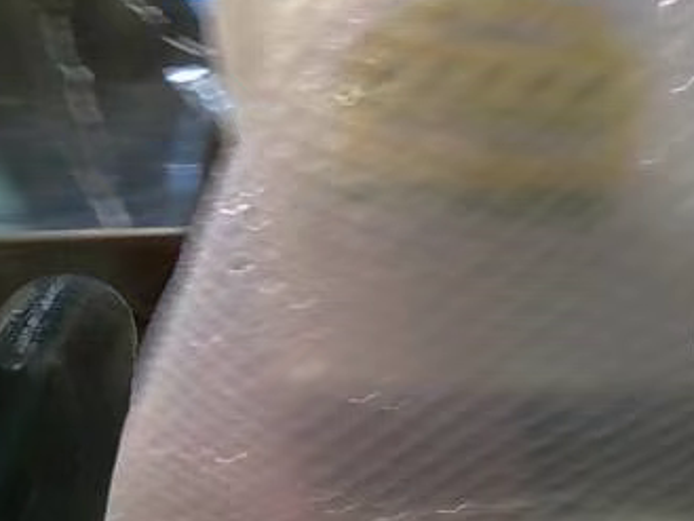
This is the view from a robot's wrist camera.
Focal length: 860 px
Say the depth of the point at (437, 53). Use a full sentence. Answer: In this image, the depth of the point at (437, 53) is roughly 17.5 cm.
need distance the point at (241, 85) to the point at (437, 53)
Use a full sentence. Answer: A string stretched from the point at (241, 85) to the point at (437, 53) would measure 5.3 cm.
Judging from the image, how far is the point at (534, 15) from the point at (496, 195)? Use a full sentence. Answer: Going straight from the point at (534, 15) to the point at (496, 195) covers 4.2 cm.
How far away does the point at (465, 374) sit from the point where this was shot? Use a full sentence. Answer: Along the camera's viewing axis, the point at (465, 374) is 22.6 cm out.
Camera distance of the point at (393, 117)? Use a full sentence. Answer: The picture puts the point at (393, 117) at a depth of 18.4 cm.
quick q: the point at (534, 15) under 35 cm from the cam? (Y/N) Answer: Y.
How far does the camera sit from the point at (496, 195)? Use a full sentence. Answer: The distance from the camera to the point at (496, 195) comes out to 19.4 cm.
